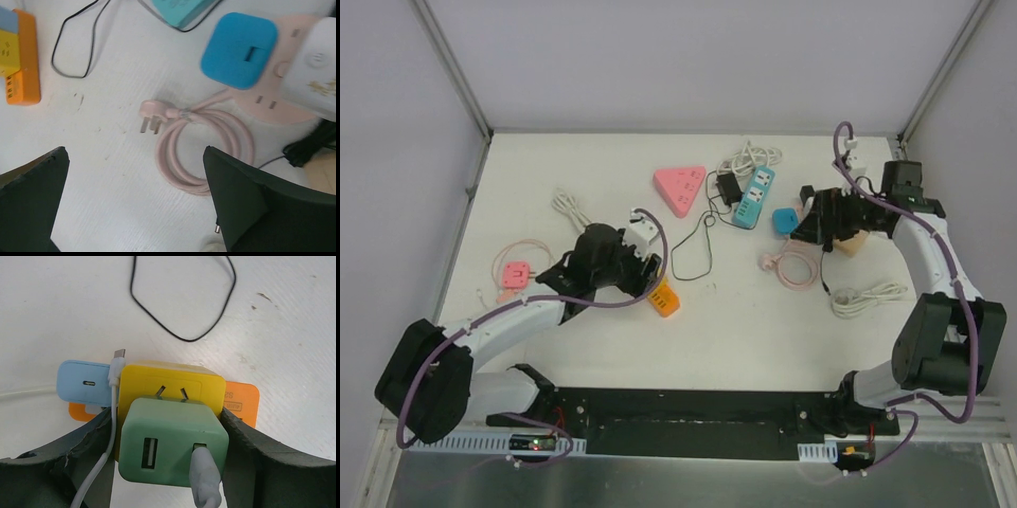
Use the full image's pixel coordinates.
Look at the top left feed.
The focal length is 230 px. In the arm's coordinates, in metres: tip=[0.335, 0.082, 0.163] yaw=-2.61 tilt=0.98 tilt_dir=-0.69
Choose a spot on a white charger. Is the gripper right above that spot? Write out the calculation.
White charger: at (328, 63)
Where the gripper would land: (194, 140)
Offset right in the picture ≈ 0.111 m
Offset up in the picture ≈ 0.057 m
Picture right, in the arm's axes = (cos(yaw), sin(yaw)) = (cos(-2.61), sin(-2.61)) = (-0.862, -0.507)
Picture up, in the arm's axes = (-sin(yaw), cos(yaw)) = (0.507, -0.862)
Move = offset right × picture right + offset up × picture up = 0.111 × (-0.862, -0.507) + 0.057 × (0.507, -0.862) = (-0.067, -0.105) m
New position = tip + move = (0.335, 0.082) + (-0.067, -0.105) = (0.268, -0.023) m
Length of the move = √((-0.067)² + (-0.105)²) = 0.125 m
Lined up (within 0.02 m)? 0.125 ≥ 0.02, so no
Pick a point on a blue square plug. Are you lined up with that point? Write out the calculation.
Blue square plug: at (239, 48)
Where the gripper would land: (194, 140)
Offset right in the picture ≈ 0.054 m
Offset up in the picture ≈ 0.089 m
Picture right, in the arm's axes = (cos(yaw), sin(yaw)) = (cos(-2.61), sin(-2.61)) = (-0.862, -0.507)
Picture up, in the arm's axes = (-sin(yaw), cos(yaw)) = (0.507, -0.862)
Move = offset right × picture right + offset up × picture up = 0.054 × (-0.862, -0.507) + 0.089 × (0.507, -0.862) = (-0.001, -0.104) m
New position = tip + move = (0.335, 0.082) + (-0.001, -0.104) = (0.334, -0.022) m
Length of the move = √((-0.001)² + (-0.104)²) = 0.104 m
Lined up (within 0.02 m)? 0.104 ≥ 0.02, so no
